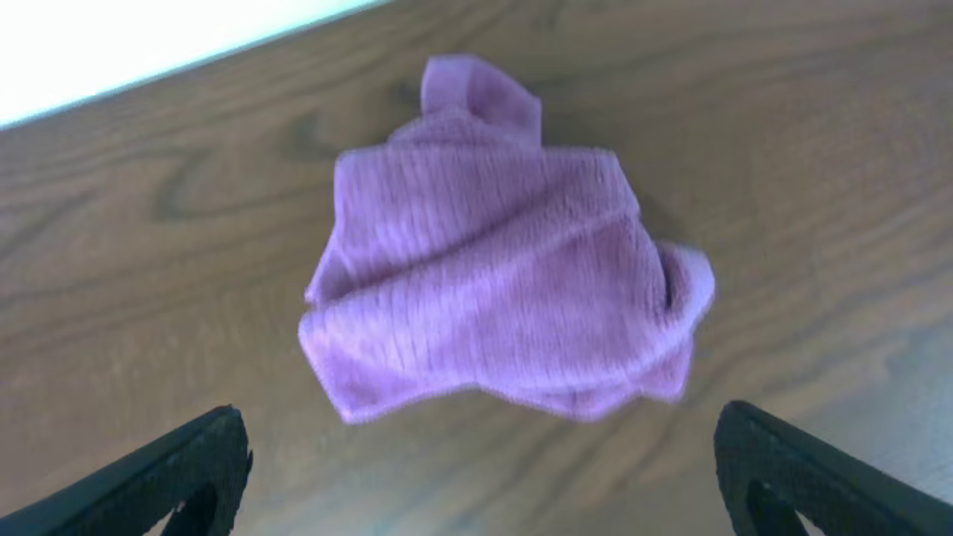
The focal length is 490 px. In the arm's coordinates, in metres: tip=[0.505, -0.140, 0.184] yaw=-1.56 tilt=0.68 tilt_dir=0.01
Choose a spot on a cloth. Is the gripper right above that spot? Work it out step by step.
Cloth: pixel (498, 288)
Going straight down, the gripper lands at: (473, 408)
Gap right in the picture ≈ 0.013 m
Gap up in the picture ≈ 0.061 m
Picture right, in the arm's axes = (cos(yaw), sin(yaw)) = (cos(-1.56), sin(-1.56)) = (0.011, -1.000)
Picture up, in the arm's axes = (-sin(yaw), cos(yaw)) = (1.000, 0.011)
Move = gap right · picture right + gap up · picture up = 0.013 · (0.011, -1.000) + 0.061 · (1.000, 0.011) = (0.061, -0.012) m
New position = tip + move = (0.505, -0.140) + (0.061, -0.012) = (0.566, -0.152) m
Length of the move = √(0.061² + (-0.012)²) = 0.062 m
Lined up (within 0.02 m)? 0.062 ≥ 0.02, so no
